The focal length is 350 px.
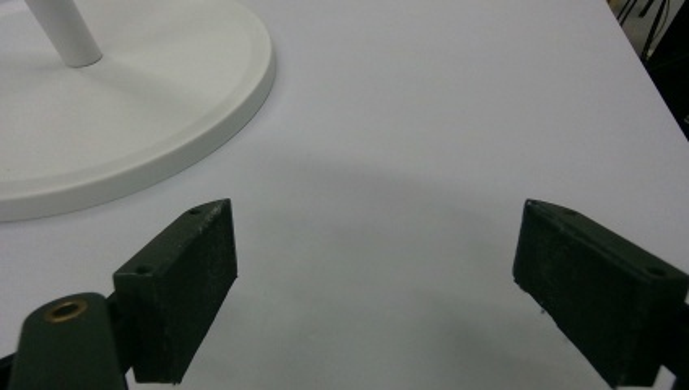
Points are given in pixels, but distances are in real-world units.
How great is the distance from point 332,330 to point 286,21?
0.216m

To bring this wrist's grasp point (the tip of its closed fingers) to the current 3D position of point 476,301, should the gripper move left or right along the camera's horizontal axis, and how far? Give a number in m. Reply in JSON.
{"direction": "right", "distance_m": 0.036}

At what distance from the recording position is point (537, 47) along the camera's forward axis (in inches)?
9.26

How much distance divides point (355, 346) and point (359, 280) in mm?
22

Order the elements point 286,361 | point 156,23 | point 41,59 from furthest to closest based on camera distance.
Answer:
1. point 156,23
2. point 41,59
3. point 286,361

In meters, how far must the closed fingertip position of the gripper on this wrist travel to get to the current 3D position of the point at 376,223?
0.026

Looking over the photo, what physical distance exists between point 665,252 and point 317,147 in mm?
145

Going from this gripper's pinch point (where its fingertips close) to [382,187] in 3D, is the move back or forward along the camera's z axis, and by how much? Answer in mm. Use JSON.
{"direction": "forward", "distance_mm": 37}

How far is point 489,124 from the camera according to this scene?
18.0 centimetres

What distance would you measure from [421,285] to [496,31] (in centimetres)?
21.0

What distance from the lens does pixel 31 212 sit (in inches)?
5.18

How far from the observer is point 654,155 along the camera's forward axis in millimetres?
169

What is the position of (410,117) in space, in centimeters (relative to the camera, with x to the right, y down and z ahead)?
(3.4, -3.9, 18.1)

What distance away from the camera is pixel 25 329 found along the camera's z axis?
51 mm

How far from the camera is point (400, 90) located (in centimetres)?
19.7

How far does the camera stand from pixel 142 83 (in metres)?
0.178

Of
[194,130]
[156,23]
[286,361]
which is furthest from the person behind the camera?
[156,23]

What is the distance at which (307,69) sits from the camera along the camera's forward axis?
0.681 ft

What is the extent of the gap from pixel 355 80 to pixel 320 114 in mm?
37

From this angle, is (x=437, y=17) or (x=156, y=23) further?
(x=437, y=17)

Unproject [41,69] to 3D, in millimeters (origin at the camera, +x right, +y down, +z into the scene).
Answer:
(-160, -66, 186)

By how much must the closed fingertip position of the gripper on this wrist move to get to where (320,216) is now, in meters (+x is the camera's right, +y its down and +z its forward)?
(-0.018, 0.002, 0.026)

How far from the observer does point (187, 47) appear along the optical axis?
0.202 m

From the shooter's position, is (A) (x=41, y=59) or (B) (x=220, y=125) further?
(A) (x=41, y=59)

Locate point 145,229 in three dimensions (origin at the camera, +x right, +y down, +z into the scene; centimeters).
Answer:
(-7.4, 1.3, 13.2)

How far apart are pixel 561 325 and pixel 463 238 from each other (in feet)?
0.183

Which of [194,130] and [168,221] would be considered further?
[194,130]
